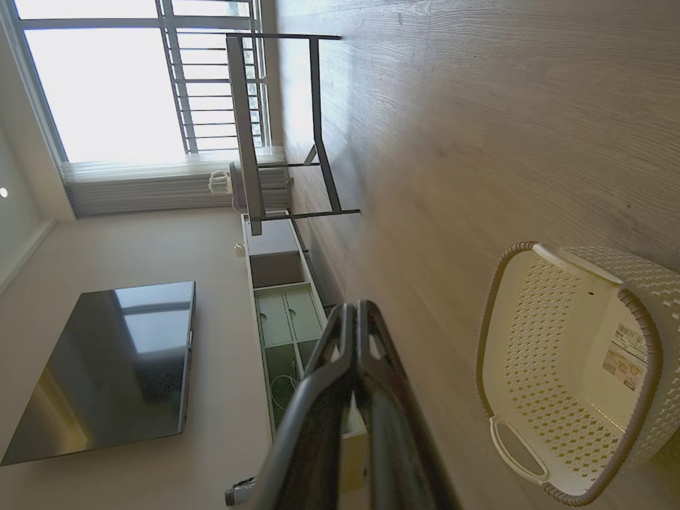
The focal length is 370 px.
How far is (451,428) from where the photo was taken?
100.5 centimetres

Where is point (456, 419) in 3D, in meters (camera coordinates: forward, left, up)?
(0.976, -0.308, -0.437)

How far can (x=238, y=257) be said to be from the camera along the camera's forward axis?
2726 millimetres

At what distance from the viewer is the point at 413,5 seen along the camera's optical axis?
975 millimetres

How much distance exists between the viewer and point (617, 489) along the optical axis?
51.7 cm

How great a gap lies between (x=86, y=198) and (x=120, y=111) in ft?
2.812

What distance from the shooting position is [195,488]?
146.7cm

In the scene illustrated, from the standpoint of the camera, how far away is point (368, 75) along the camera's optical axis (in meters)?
1.353

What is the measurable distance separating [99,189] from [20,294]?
1.139m

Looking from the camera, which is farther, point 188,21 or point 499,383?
point 188,21

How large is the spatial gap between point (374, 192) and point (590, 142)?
0.929 metres

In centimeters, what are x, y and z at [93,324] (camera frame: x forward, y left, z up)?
(206.0, 135.1, -38.3)

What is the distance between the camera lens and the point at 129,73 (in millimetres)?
3256

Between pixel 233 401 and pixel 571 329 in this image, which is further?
pixel 233 401

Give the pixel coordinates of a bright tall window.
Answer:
[99,73]

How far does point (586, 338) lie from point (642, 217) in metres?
0.197

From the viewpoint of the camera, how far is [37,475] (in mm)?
1477

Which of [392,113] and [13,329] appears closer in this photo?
[392,113]
